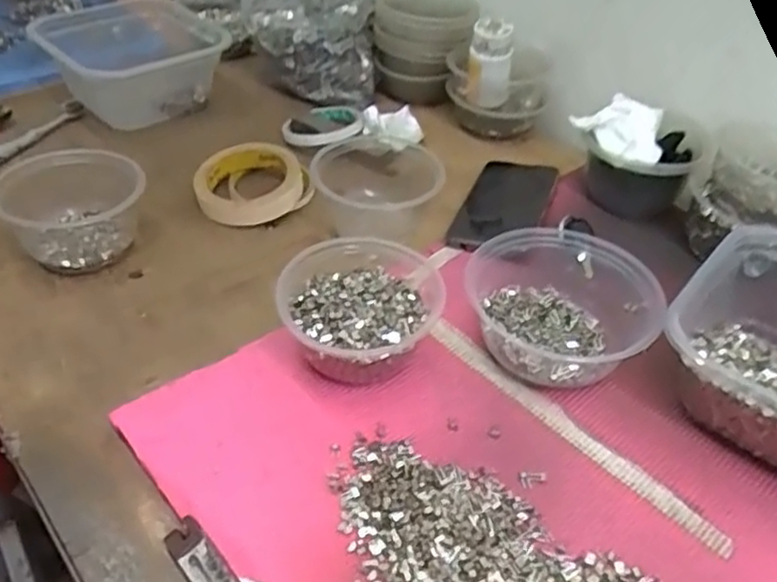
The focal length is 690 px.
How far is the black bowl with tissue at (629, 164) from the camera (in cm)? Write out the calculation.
Edge pixels: (572, 126), (700, 126)
True size: about 12.4 cm
Size in pixels = 700 - 572 = 128 px
Depth = focal length * true size / size in pixels = 690 * 12.4 / 128 = 66.8 cm
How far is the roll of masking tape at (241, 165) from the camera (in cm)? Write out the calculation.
Edge pixels: (192, 184), (304, 184)
True size: about 10.6 cm
Size in pixels = 304 - 192 = 112 px
Depth = focal length * true size / size in pixels = 690 * 10.6 / 112 = 65.3 cm
